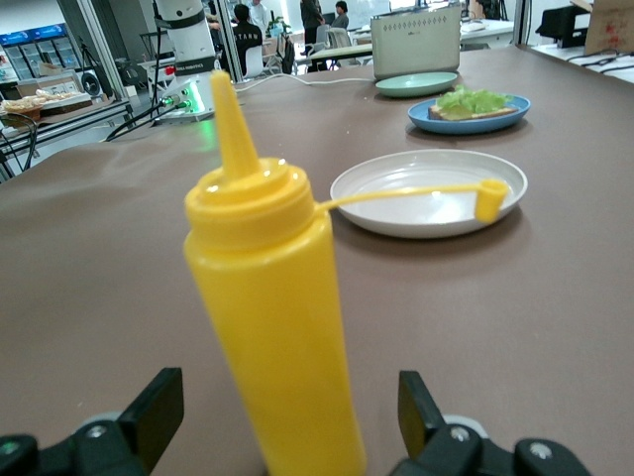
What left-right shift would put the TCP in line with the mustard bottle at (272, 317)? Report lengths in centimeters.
It's 0.3 cm to the left.

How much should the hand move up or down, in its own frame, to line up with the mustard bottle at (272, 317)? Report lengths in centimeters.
Moving 4.4 cm up aligns it.

